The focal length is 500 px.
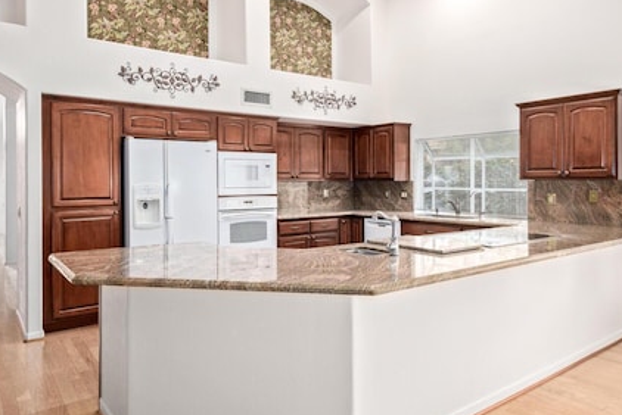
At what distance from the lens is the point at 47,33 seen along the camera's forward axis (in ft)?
13.0

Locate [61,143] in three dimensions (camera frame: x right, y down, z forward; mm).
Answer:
(-2135, -549, 4120)

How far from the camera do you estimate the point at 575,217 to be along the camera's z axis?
4990mm

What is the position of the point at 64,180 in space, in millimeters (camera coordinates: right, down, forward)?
(-2122, -236, 4161)

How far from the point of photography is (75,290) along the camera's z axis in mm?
4297

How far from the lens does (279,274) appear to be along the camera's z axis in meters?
2.15

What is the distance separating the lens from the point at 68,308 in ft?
13.9

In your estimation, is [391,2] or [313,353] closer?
[313,353]

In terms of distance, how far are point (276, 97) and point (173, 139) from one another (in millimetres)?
1358

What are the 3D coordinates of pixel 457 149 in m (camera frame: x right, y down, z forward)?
(1.80, -0.73, 6.19)

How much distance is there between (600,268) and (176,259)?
338cm

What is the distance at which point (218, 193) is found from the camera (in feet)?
16.8

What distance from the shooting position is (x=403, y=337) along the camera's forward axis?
239cm

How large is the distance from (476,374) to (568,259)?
1.28 meters

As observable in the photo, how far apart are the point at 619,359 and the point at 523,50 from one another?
124 inches

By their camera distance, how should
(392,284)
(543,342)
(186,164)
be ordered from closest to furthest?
1. (392,284)
2. (543,342)
3. (186,164)

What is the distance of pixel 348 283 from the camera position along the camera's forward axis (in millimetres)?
2034

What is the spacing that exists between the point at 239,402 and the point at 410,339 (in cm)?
85

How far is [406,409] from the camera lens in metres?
2.43

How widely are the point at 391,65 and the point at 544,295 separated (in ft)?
13.5

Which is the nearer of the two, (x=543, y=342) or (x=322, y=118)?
(x=543, y=342)

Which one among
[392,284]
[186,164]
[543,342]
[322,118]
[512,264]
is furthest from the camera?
[322,118]

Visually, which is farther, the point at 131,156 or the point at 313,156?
the point at 313,156
